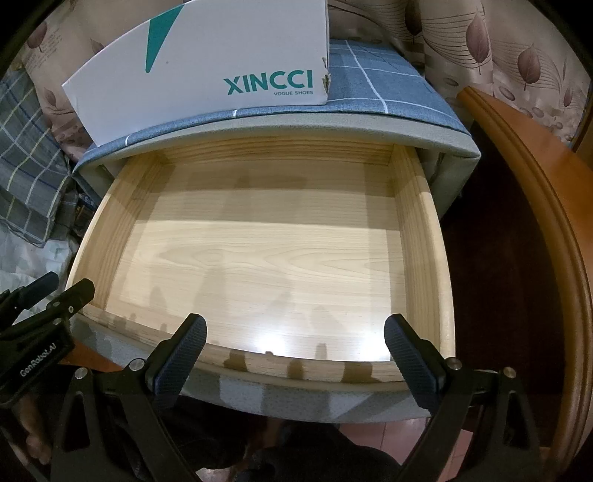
How far is point <169, 197> away from point <113, 297>?
A: 7.1in
B: 12.8in
Answer: A
How far is point <400, 399> from me, looking through this camera?
A: 5.3in
B: 3.3in
Answer: A
I'd like the distance from the camera to point <462, 156>.
A: 9.3in
B: 6.0in
Answer: B
distance camera point <169, 197>
A: 8.3in
B: 12.6in
Answer: B
Let me check the distance from point <400, 399> to point <187, 74>.
A: 20.2in
B: 12.0in
Answer: B
Determine whether point <113, 297> is positioned farther from the camera than point <187, 74>.
A: No
B: Yes
Answer: B
What distance is point <165, 320> from the camera at?
A: 4.3in
B: 9.3in
Answer: B
